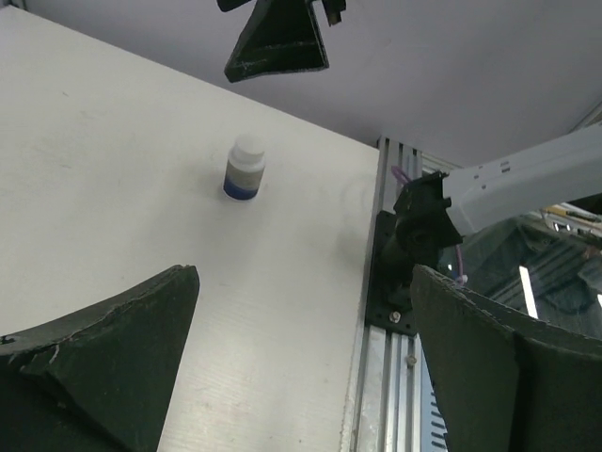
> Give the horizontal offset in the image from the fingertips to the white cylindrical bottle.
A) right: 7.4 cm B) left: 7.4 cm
B) left: 7.4 cm
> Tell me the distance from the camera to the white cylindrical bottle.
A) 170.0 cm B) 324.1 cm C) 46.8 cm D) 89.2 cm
C) 46.8 cm
